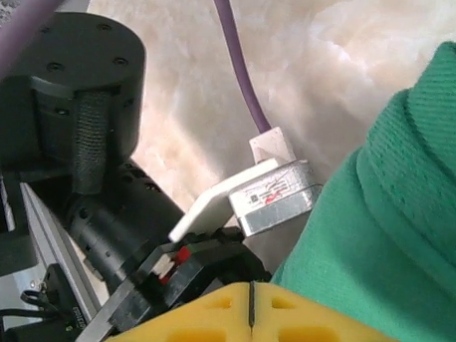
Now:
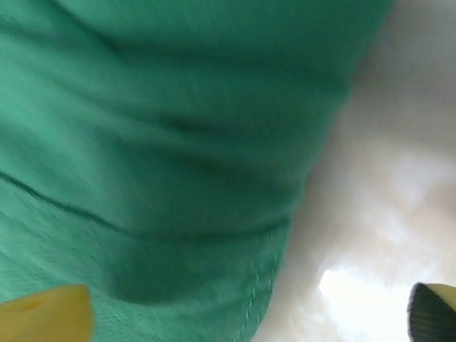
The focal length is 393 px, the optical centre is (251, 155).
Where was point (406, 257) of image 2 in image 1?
out of view
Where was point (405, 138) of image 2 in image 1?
out of view
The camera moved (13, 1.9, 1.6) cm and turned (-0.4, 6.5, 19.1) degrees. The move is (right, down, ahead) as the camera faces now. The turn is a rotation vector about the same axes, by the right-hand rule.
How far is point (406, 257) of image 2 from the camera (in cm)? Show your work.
In image 1: out of view, so can't triangulate
Depth ≈ 12.6 cm
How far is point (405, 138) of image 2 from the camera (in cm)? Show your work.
In image 1: out of view, so can't triangulate
Depth ≈ 12.1 cm
